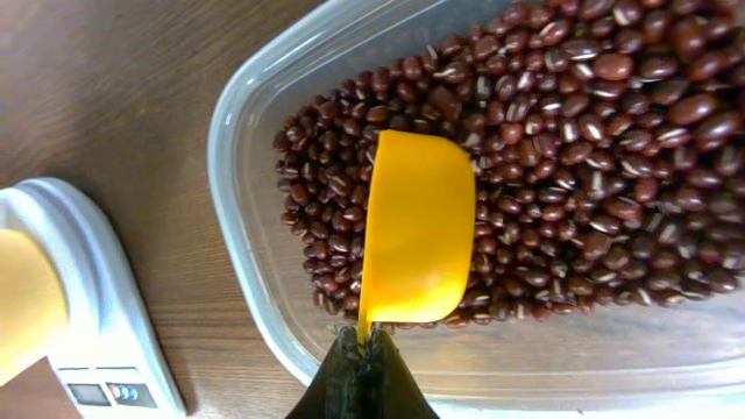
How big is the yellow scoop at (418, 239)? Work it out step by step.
True span ≈ 5.3 cm
Endpoints: (412, 321), (427, 135)
Span in pixels = √((427 - 412)² + (321 - 135)²) = 187 px
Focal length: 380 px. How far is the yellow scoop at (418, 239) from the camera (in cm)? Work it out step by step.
Depth = focal length × true span / span in pixels = 380 × 5.3 / 187 = 10.8 cm
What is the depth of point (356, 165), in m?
0.130
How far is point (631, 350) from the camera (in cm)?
14.8
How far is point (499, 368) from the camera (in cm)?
17.4
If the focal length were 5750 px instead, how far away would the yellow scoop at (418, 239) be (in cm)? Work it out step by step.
Depth = focal length × true span / span in pixels = 5750 × 5.3 / 187 = 163.0 cm
